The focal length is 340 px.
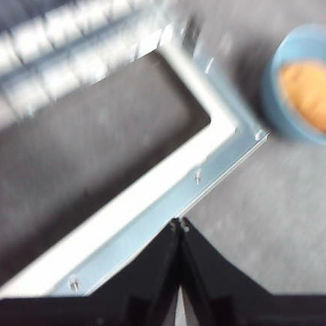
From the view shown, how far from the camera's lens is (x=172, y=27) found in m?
0.335

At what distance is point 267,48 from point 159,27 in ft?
0.503

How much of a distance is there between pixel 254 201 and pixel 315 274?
0.095 meters

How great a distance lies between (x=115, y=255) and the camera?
0.246 metres

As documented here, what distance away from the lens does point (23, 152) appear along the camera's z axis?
0.290 metres

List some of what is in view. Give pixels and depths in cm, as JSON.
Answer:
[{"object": "open door", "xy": [82, 174], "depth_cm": 30.1}]

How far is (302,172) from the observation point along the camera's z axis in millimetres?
376

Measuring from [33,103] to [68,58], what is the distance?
4.9 cm

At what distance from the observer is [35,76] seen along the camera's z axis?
0.290 meters

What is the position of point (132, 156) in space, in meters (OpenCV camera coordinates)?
(-0.028, -0.006, 0.319)

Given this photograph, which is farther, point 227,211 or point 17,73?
point 227,211

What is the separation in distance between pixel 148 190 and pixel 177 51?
0.443 feet

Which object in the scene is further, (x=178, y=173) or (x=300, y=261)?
(x=300, y=261)

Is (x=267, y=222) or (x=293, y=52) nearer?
(x=267, y=222)

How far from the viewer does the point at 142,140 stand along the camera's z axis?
0.327 metres

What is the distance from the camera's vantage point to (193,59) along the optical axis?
0.317 m

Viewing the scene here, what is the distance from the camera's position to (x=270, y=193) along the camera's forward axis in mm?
356

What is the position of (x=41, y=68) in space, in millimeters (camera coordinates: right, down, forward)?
(-99, -78, 288)
